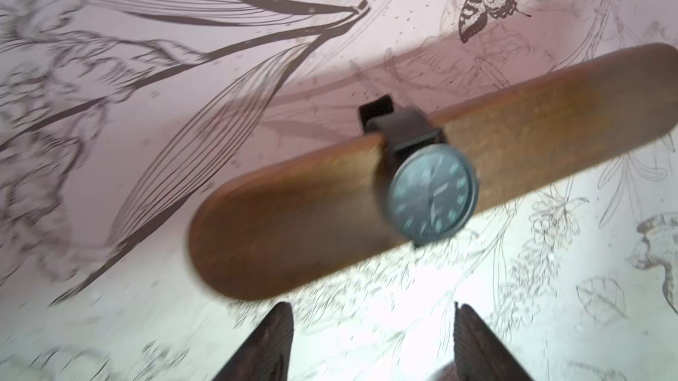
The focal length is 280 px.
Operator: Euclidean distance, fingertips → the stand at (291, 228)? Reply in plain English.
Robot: The distance from the fingertips to the stand at (291, 228) is 45 mm.
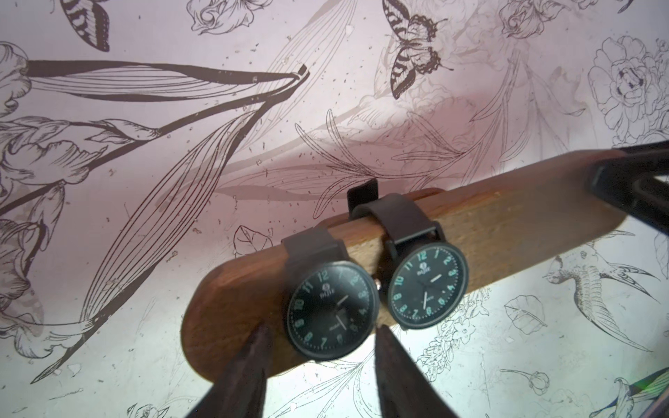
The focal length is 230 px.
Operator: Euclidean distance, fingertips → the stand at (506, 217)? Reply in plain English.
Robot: The distance from the fingertips to the stand at (506, 217) is 105 mm.
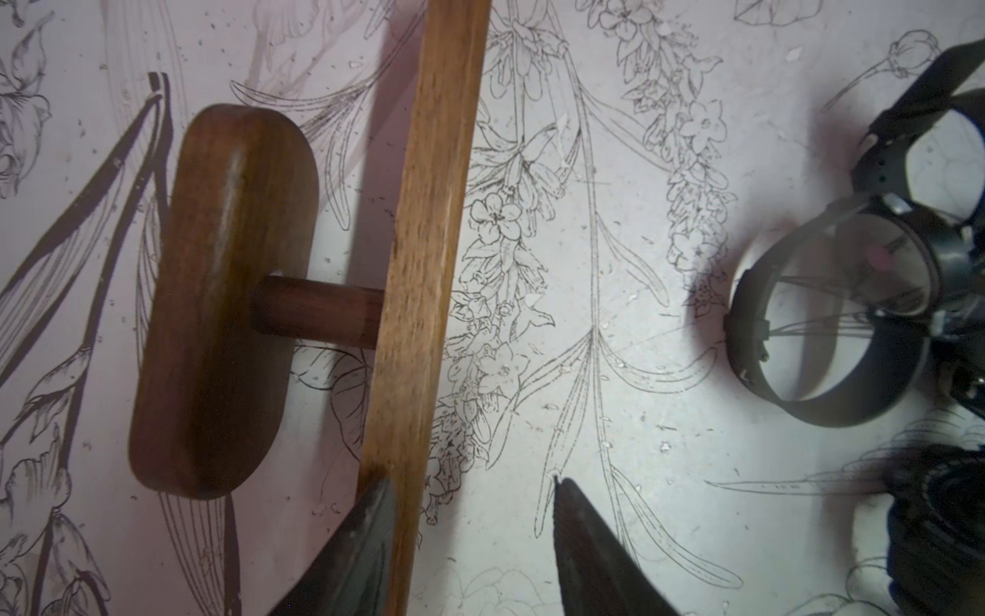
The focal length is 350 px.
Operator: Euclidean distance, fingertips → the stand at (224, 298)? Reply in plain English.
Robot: The distance from the fingertips to the stand at (224, 298) is 93 mm.
